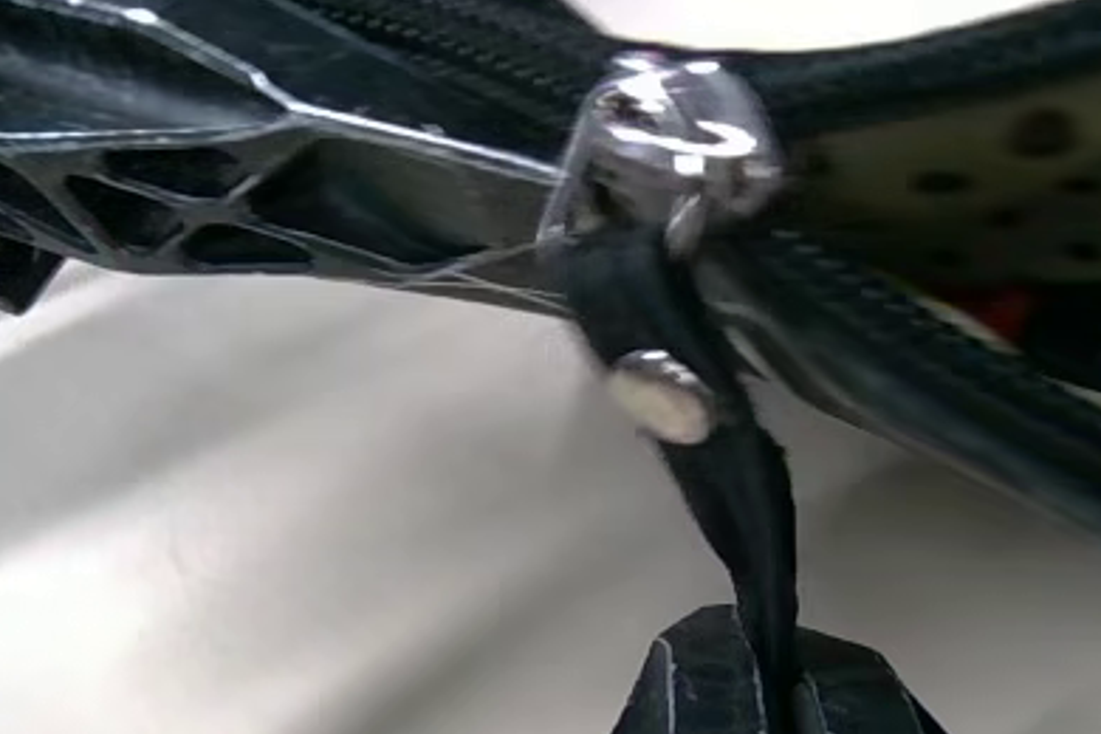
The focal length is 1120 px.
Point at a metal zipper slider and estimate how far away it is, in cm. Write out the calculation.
Pixel: (670, 145)
Edges: (566, 152), (783, 161)
Apparent size = sqrt((783 - 566)**2 + (161 - 152)**2) = 217 px
Real size ~ 1.2 cm
Distance from the camera = focal length * real size / apparent size = 1120 * 1.2 / 217 = 6.2 cm
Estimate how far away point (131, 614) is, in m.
0.167
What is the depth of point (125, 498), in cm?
18.3
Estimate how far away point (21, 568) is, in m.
0.176
